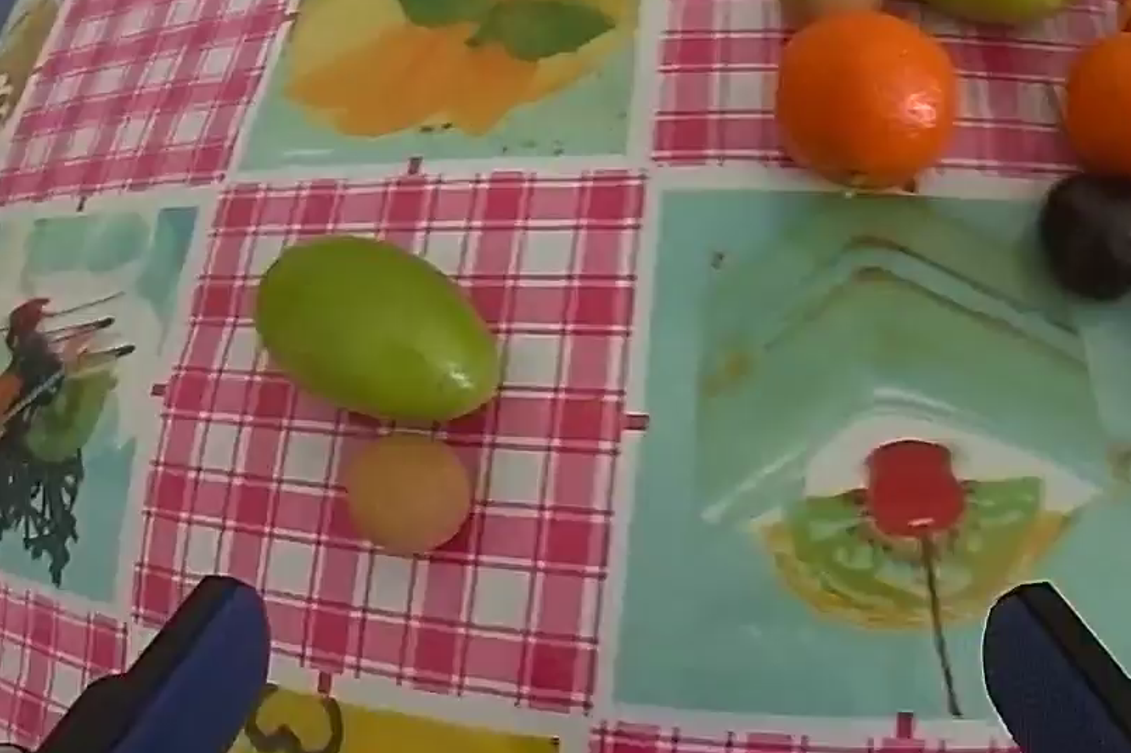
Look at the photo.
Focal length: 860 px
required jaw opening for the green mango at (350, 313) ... 3.5 centimeters
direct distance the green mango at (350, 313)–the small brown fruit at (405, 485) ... 3.6 centimeters
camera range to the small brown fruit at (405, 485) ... 16.6 centimeters
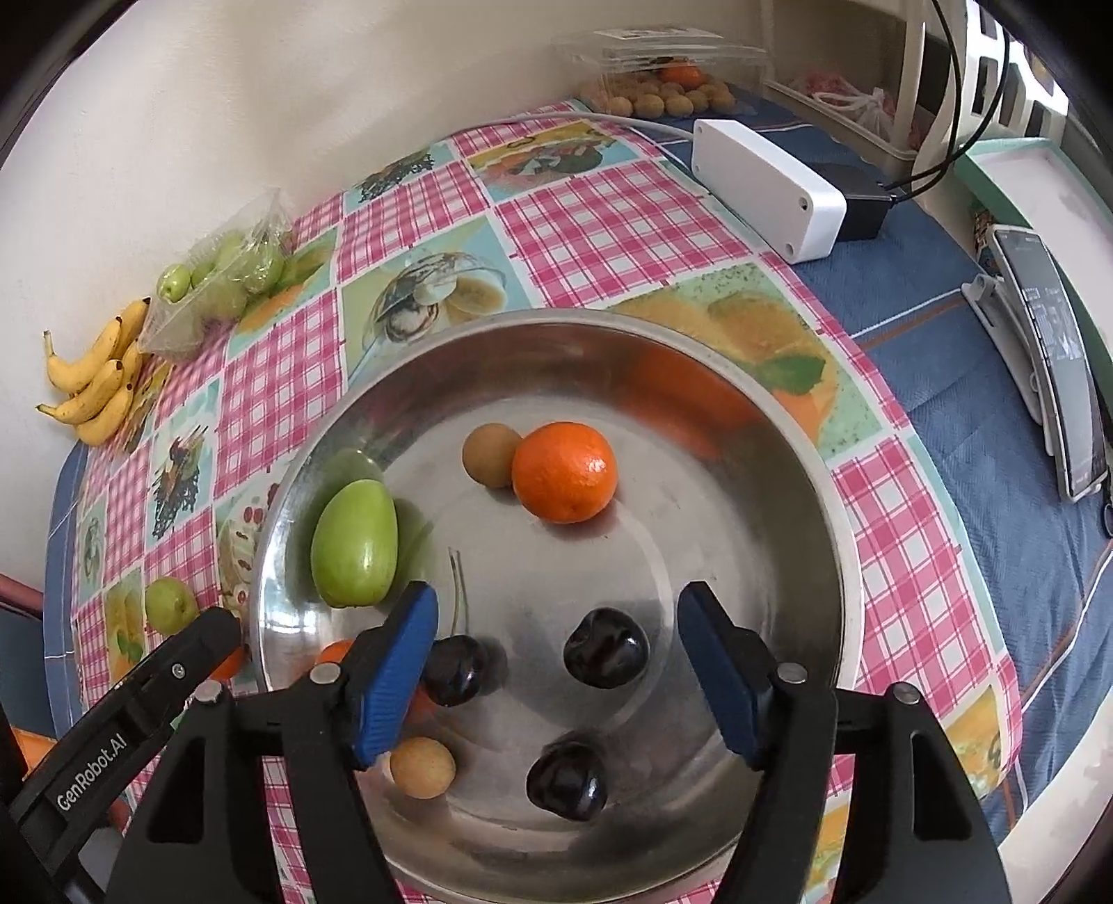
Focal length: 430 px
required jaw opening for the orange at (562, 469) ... 3.7 centimeters
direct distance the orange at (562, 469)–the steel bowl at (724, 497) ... 6.3 centimeters
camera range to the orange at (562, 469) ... 14.0 centimeters
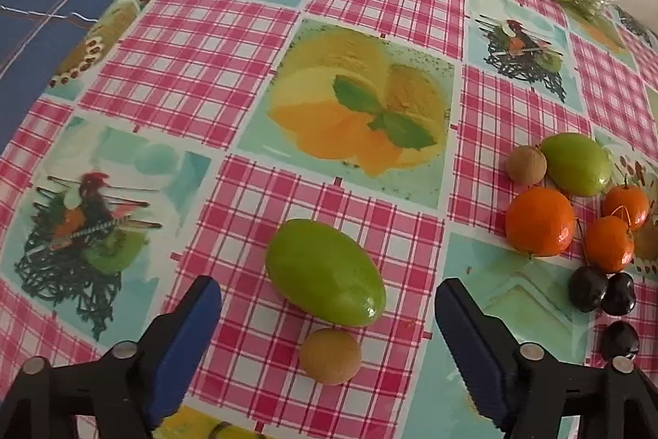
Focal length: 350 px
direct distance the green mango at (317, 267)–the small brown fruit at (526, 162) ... 13.3 centimeters
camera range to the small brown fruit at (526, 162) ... 17.3 centimeters
